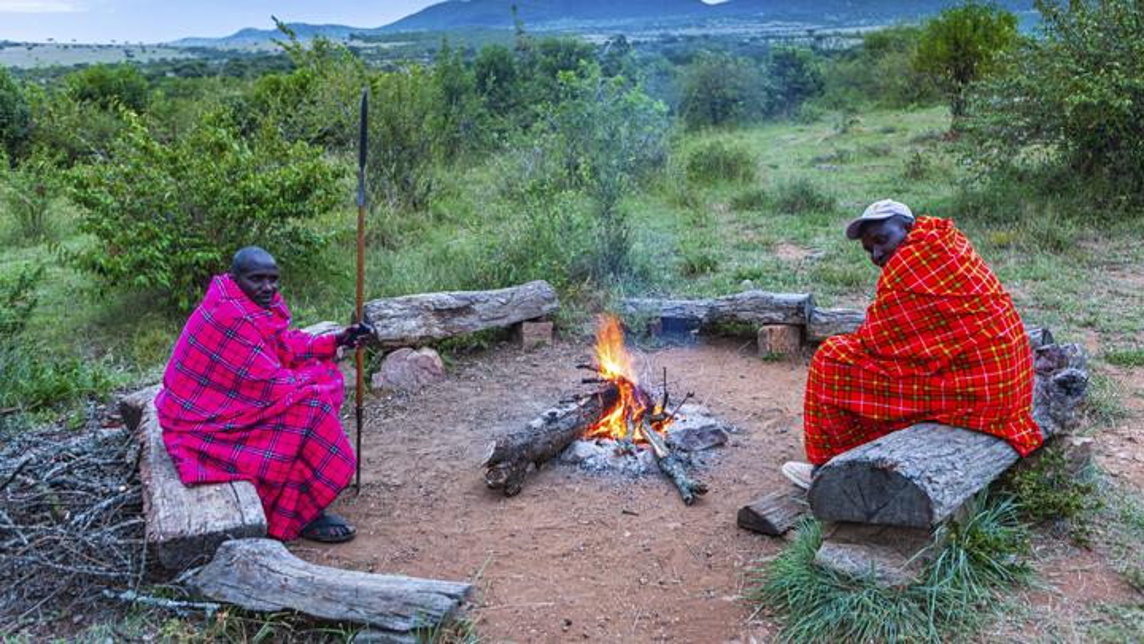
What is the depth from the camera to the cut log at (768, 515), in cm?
390.6
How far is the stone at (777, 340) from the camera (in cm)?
617.6
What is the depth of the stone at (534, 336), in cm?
644.5
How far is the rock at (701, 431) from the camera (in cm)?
485.9
